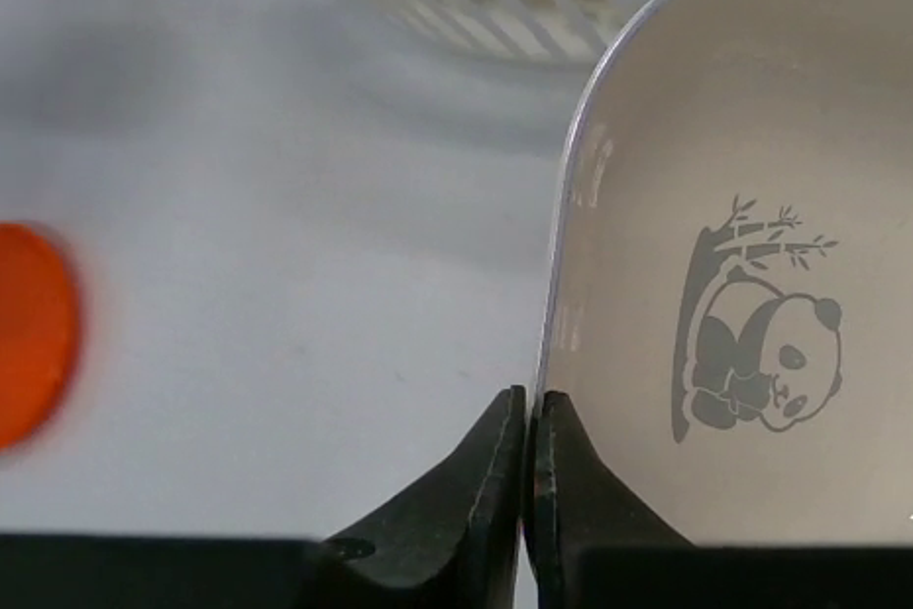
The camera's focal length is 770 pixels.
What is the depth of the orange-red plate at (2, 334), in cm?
49.6
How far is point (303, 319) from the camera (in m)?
0.417
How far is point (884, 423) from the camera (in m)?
0.212
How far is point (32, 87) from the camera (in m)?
0.515
